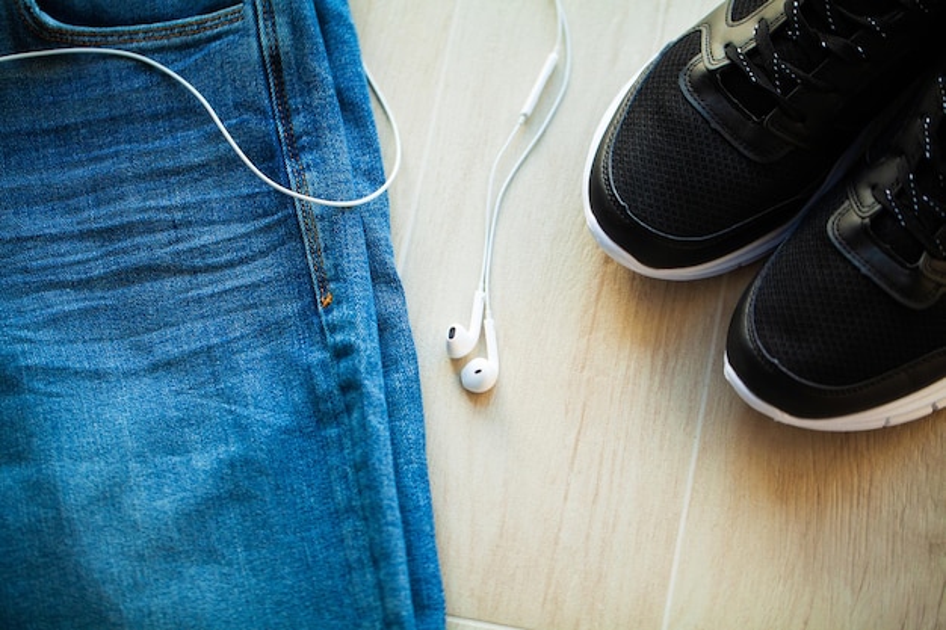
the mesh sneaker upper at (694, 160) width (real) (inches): 4
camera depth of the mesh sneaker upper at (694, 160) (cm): 53
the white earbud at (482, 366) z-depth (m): 0.56
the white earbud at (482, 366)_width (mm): 14
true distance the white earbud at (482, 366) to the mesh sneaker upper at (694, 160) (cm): 14
